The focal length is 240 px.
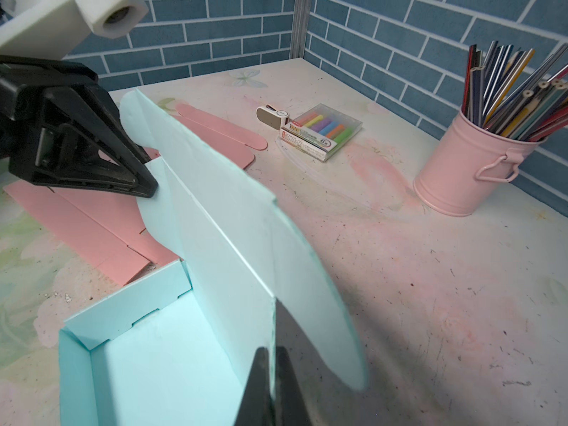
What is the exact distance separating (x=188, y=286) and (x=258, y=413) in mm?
203

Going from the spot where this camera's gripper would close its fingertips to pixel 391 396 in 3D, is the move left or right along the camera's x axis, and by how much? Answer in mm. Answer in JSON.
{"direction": "right", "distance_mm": 102}

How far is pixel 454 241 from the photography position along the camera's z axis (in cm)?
34.3

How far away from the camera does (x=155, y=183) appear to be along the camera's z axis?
0.598 ft

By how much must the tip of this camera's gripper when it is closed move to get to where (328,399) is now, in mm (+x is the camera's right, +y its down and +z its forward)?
(45, 97, 114)

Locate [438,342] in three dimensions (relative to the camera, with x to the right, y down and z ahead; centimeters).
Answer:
(15.6, 12.4, 25.2)

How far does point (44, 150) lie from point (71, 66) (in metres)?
0.069

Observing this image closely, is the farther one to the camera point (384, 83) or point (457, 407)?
point (384, 83)

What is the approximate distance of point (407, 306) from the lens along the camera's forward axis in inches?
10.71

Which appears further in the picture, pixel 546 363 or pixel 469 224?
pixel 469 224

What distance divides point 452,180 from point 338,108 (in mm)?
297

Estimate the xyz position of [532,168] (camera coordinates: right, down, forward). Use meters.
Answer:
(0.422, -0.071, 0.443)

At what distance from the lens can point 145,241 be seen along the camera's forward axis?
28.0 cm

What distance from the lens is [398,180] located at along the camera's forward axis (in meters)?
0.415

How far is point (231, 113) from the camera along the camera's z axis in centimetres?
49.8

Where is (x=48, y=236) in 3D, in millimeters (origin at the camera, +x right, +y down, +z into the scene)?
(-286, 26, 271)

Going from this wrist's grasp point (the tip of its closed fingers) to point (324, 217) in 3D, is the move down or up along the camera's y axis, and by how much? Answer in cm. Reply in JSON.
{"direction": "up", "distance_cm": 4.8}

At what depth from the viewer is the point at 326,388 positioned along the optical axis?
0.211 metres

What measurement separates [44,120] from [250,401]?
0.189 m

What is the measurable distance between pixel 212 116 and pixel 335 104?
0.925ft

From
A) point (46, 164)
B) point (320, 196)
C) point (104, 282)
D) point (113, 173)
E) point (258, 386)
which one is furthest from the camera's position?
point (320, 196)

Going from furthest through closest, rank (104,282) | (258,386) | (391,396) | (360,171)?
(360,171), (104,282), (391,396), (258,386)

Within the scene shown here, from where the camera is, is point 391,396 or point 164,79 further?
point 164,79

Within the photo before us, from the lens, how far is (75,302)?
0.748 feet

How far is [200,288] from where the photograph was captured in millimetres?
212

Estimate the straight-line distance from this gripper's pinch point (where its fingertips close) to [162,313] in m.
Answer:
0.184

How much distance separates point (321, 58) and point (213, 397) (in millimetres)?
803
